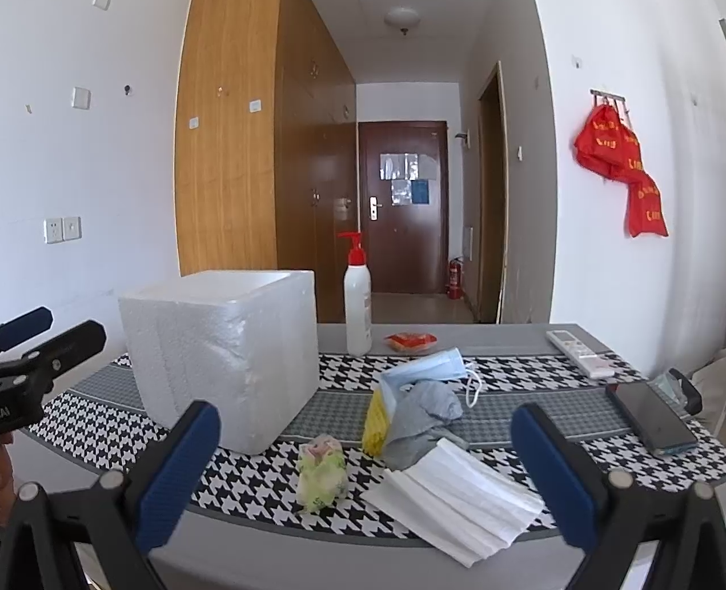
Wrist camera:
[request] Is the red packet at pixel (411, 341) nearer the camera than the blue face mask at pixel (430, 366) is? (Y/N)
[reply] N
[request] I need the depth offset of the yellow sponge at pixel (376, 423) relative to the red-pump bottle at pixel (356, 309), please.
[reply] about -21.7 cm
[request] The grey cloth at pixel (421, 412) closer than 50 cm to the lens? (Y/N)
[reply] Y
